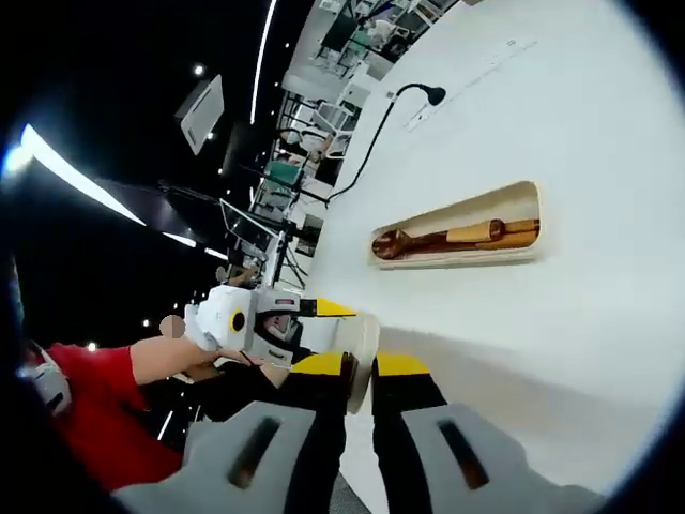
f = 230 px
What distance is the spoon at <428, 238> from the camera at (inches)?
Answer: ~8.3 inches
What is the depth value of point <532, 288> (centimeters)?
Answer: ~11.6 centimeters
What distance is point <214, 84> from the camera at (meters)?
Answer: ~2.122 meters
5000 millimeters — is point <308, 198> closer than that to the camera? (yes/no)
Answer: yes
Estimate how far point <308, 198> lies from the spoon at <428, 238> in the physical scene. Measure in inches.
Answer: ~79.4 inches
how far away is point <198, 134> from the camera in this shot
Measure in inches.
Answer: ~99.6 inches
